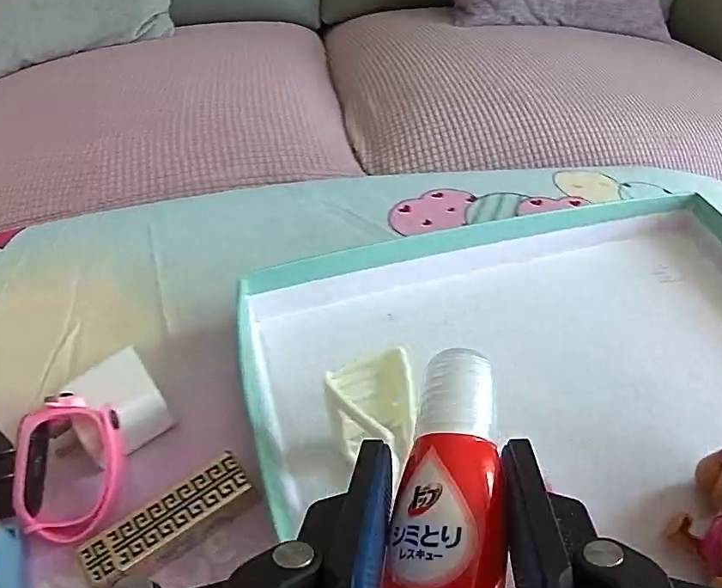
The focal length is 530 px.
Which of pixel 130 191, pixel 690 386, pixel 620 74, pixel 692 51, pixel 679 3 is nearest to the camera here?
pixel 690 386

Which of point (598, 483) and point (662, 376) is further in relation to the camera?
point (662, 376)

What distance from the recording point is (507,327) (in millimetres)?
254

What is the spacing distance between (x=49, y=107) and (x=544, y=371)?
573mm

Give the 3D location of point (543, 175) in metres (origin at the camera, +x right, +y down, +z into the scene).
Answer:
(0.134, -0.090, 0.371)

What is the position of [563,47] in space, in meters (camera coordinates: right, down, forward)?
(0.260, -0.336, 0.617)

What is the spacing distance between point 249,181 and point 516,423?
0.287 meters

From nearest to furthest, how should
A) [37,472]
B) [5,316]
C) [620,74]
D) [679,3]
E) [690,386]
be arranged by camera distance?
[37,472] < [690,386] < [5,316] < [620,74] < [679,3]

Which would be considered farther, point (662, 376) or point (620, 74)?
point (620, 74)

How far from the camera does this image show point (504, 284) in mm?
275

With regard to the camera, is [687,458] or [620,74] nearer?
[687,458]

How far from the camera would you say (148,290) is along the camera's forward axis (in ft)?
0.932

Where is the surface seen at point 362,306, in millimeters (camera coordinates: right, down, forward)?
(1, 6, 267)

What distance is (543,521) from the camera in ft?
0.274

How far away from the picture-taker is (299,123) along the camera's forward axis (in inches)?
18.49

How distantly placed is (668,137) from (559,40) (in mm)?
266

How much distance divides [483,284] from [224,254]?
0.150 metres

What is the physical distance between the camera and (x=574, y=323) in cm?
25.3

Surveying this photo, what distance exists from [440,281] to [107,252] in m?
0.209

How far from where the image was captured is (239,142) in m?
0.434

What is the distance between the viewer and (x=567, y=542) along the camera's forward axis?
0.255 feet

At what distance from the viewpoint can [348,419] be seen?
0.176m

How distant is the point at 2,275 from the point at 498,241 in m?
0.318
